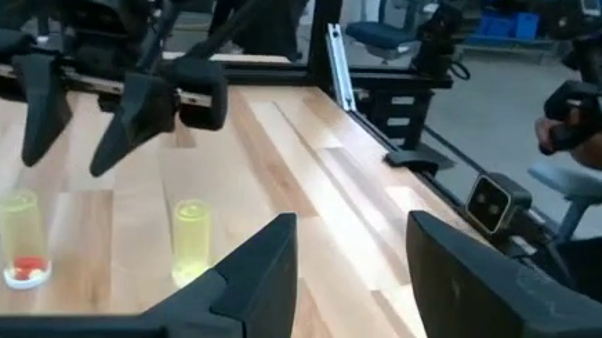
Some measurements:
Am I closer to the pale yellow pill bottle located at (192, 217) or to the small orange translucent pill bottle located at (20, 221)? Return JSON.
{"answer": "pale yellow pill bottle"}

